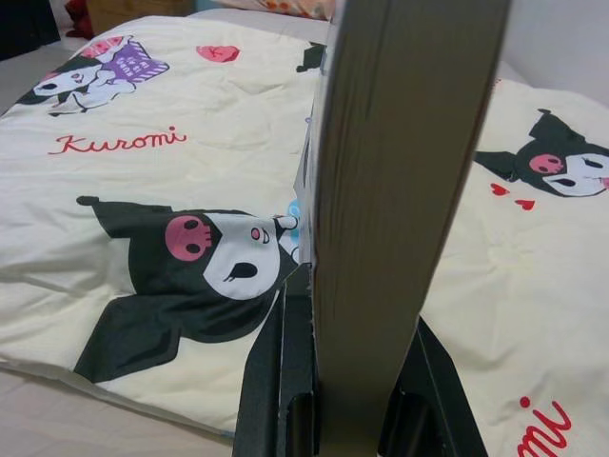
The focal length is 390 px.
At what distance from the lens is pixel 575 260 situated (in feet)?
1.24

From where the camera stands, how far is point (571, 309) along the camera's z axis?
33.0 cm

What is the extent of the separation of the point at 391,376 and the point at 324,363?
11mm

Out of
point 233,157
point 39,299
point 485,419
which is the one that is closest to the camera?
point 485,419

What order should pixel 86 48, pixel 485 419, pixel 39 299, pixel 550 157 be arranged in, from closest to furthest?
pixel 485 419
pixel 39 299
pixel 550 157
pixel 86 48

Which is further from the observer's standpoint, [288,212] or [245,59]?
[245,59]

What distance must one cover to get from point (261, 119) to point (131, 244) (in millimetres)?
268

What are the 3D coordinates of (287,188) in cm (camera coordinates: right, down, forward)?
(-2.2, -4.4, 42.9)

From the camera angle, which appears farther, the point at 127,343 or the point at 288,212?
the point at 288,212

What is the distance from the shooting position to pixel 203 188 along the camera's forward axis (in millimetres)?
409

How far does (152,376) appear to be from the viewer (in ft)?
0.93

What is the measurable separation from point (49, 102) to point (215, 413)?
48.2 centimetres

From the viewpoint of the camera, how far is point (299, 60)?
0.66 m

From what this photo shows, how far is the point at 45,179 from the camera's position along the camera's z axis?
385 millimetres

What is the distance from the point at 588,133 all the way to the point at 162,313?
1.977 feet

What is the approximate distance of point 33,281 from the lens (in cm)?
31.1

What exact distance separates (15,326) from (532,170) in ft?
1.85

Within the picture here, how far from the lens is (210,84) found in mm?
579

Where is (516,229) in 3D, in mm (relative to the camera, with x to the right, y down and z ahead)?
(222, 0, 420)

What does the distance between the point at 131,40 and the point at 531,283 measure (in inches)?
27.22

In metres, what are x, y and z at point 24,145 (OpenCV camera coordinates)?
(-0.316, -0.094, 0.434)

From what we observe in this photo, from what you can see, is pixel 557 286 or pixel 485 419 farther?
pixel 557 286

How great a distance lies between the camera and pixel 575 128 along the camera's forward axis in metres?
0.57
